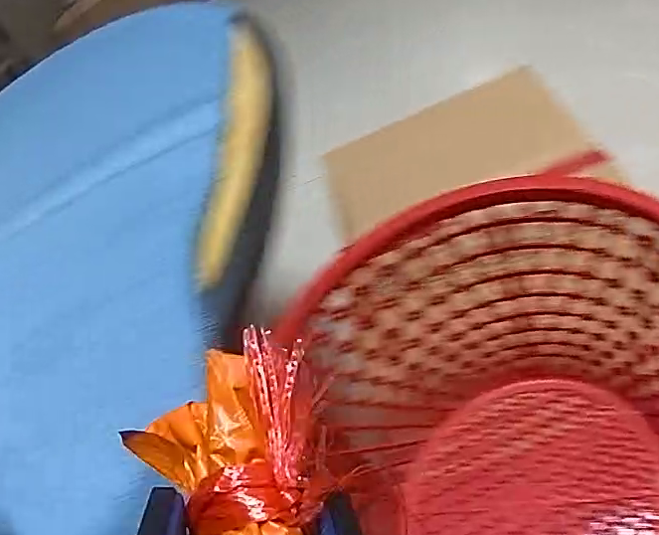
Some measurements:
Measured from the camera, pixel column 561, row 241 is 29.7 cm away.
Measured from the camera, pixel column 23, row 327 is 31.8 cm away.
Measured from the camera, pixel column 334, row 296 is 30.2 cm away.
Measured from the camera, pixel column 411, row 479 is 35.0 cm away.
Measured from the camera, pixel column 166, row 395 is 23.5 cm away.
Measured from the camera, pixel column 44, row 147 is 48.3 cm away.
